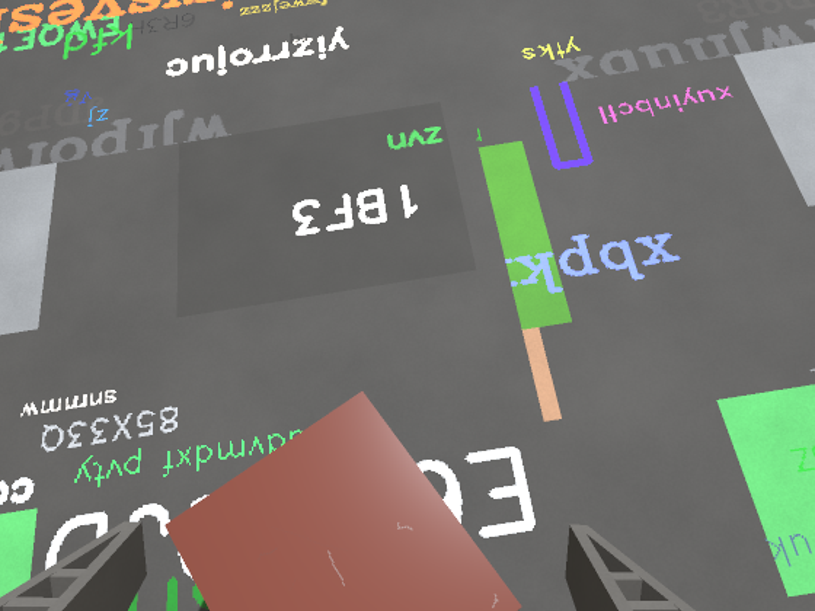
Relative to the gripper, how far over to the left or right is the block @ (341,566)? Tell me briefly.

Looks like 0.3 centimetres to the left.

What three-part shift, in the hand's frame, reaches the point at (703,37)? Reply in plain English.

13.9 centimetres to the right, 14.3 centimetres up and 16.0 centimetres forward, gripper frame.

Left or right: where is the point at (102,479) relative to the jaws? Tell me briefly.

Pretty sure it's left.

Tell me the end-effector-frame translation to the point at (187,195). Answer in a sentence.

Go 7.4 centimetres to the left, 8.0 centimetres up and 12.7 centimetres forward.

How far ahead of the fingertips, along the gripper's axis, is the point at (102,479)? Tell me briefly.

Approx. 5.4 centimetres.

